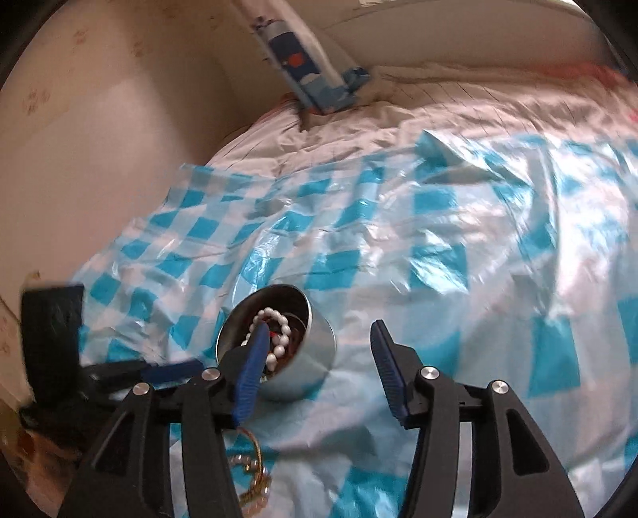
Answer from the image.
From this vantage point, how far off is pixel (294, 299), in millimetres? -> 212 millimeters from the camera.
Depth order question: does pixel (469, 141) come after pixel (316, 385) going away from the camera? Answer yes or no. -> yes
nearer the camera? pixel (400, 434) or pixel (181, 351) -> That would be pixel (400, 434).
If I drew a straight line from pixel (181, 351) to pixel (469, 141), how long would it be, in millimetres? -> Roughly 547 millimeters.
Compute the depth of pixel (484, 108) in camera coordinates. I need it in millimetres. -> 364 millimeters from the camera.
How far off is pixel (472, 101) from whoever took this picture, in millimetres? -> Its depth is about 427 millimeters.
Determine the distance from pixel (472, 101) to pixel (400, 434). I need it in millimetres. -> My estimate is 698 millimeters.
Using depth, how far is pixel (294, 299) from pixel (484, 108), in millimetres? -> Looks like 562 millimeters.
